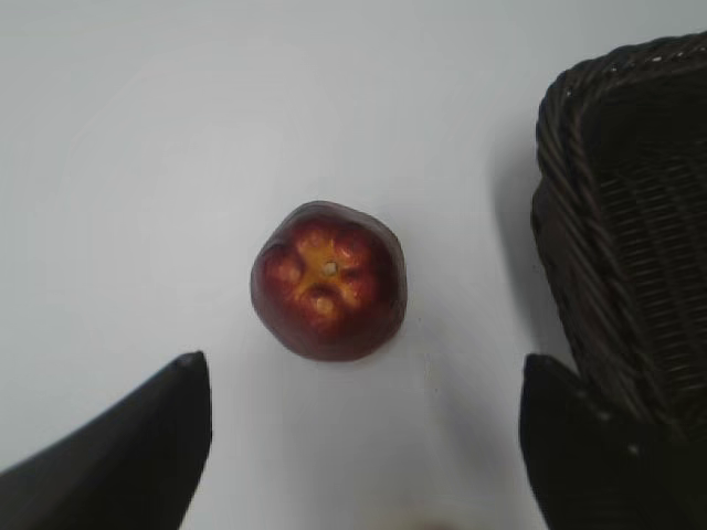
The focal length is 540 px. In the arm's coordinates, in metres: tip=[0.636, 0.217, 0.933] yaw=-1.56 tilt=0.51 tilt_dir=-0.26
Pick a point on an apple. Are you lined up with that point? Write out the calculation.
Apple: pixel (328, 282)
Where the gripper would land: (320, 351)
Error right in the picture ~ 0.002 m
Error up in the picture ~ 0.029 m
Picture right, in the arm's axes = (cos(yaw), sin(yaw)) = (cos(-1.56), sin(-1.56)) = (0.011, -1.000)
Picture up, in the arm's axes = (-sin(yaw), cos(yaw)) = (1.000, 0.011)
Move = error right * picture right + error up * picture up = 0.002 * (0.011, -1.000) + 0.029 * (1.000, 0.011) = (0.029, -0.002) m
New position = tip + move = (0.636, 0.217) + (0.029, -0.002) = (0.665, 0.215) m
Distance to move = sqrt(0.029**2 + (-0.002)**2) = 0.029 m
Lined up (within 0.02 m)? 0.029 >= 0.02, so no
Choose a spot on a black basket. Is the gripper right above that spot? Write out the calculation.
Black basket: pixel (619, 221)
Where the gripper would land: (320, 351)
Error right in the picture ~ 0.179 m
Error up in the picture ~ 0.071 m
Picture right, in the arm's axes = (cos(yaw), sin(yaw)) = (cos(-1.56), sin(-1.56)) = (0.011, -1.000)
Picture up, in the arm's axes = (-sin(yaw), cos(yaw)) = (1.000, 0.011)
Move = error right * picture right + error up * picture up = 0.179 * (0.011, -1.000) + 0.071 * (1.000, 0.011) = (0.073, -0.178) m
New position = tip + move = (0.636, 0.217) + (0.073, -0.178) = (0.709, 0.039) m
Distance to move = sqrt(0.073**2 + (-0.178)**2) = 0.192 m
Lined up (within 0.02 m)? 0.192 >= 0.02, so no
